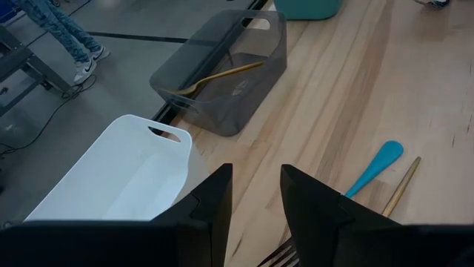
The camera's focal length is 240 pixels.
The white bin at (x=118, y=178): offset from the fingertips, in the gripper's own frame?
left: 177 mm / down: 113 mm / forward: 193 mm
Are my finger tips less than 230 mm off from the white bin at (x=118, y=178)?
nope
